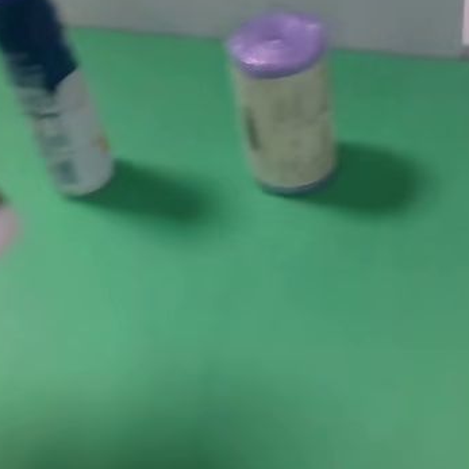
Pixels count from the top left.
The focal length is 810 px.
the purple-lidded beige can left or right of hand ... right
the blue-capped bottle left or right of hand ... left
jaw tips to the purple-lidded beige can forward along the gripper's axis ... 37.5 cm
